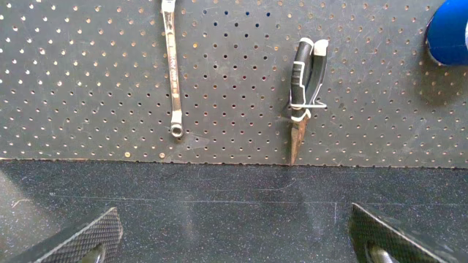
Compute the distance along the gripper's forward axis from the finger tips to the pegboard at pixel (85, 103). Report lengths in centimeters. Number only. Answer: 22.8
Compute the distance along the gripper's forward axis from the finger tips to the wrench at pixel (172, 54). Report lengths in centimeters. Number only. Answer: 22.7
Compute the distance along the gripper's forward axis from the finger tips to the blue tape roll at pixel (447, 30). Report lengths in centimeters. Number only. Answer: 24.9
